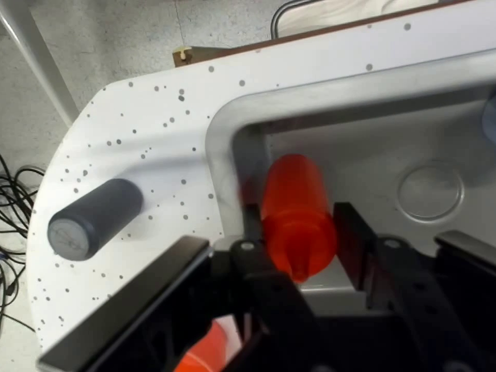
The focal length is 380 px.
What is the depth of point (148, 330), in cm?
8.9
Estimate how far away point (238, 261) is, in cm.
11.9
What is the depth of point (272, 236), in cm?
15.8
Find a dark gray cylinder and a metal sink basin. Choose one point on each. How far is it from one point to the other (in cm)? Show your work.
Dark gray cylinder: pixel (84, 225), depth ≈ 17.9 cm
Metal sink basin: pixel (406, 156), depth ≈ 25.0 cm
Difference across the image ≈ 18.7 cm
Depth difference = 25.0 − 17.9 = 7.1 cm
Distance = √(difference across the image² + depth difference²) = √(18.7² + 7.1²) = 20.0 cm
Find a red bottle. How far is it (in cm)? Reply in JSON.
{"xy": [296, 217], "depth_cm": 15.7}
